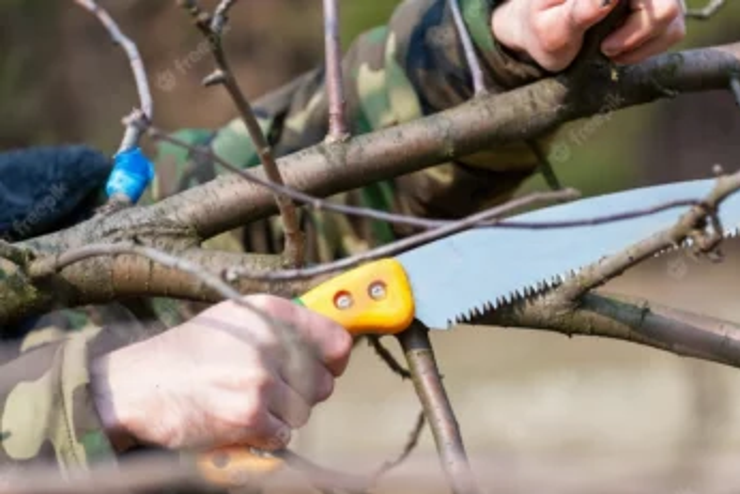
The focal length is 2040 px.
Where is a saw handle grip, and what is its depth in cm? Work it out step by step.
Location: (351, 311)
Endpoints: (217, 484), (398, 261)
Span in the image = sqrt((398 - 217)**2 + (484 - 261)**2) = 287 px
Actual span ~ 12.6 cm
Distance from the camera = focal length * actual span / span in the image = 2040 * 12.6 / 287 = 89.6 cm
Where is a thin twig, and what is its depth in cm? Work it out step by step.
Location: (415, 219)
Endpoints: (150, 133), (689, 206)
Span in the image = sqrt((689 - 150)**2 + (206 - 133)**2) = 544 px
Actual span ~ 20.4 cm
Distance from the camera = focal length * actual span / span in the image = 2040 * 20.4 / 544 = 76.5 cm
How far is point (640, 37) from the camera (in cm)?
94.8
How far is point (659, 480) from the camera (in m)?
0.572
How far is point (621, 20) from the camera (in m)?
0.950
